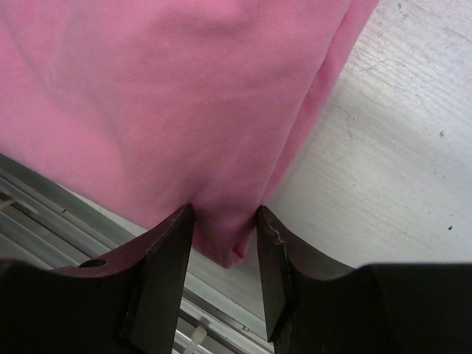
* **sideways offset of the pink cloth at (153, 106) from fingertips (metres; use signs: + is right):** -0.030
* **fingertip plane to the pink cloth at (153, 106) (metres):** 0.023
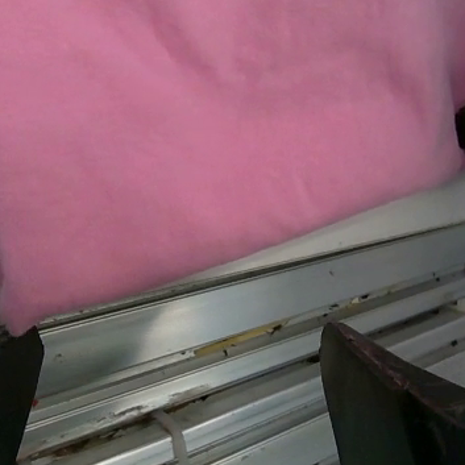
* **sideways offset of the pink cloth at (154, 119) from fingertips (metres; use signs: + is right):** -0.006
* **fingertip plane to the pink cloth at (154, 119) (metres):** 0.037
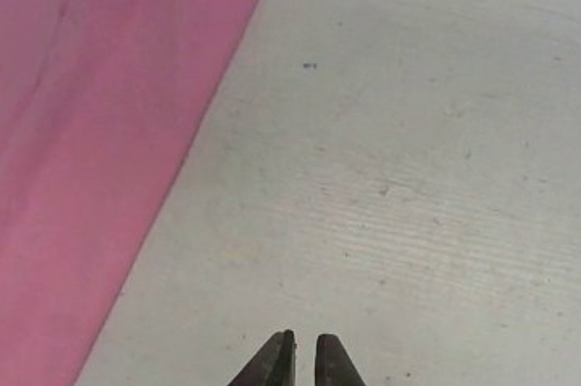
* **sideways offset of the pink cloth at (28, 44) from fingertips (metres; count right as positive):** -0.159
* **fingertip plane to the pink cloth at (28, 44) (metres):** 0.233
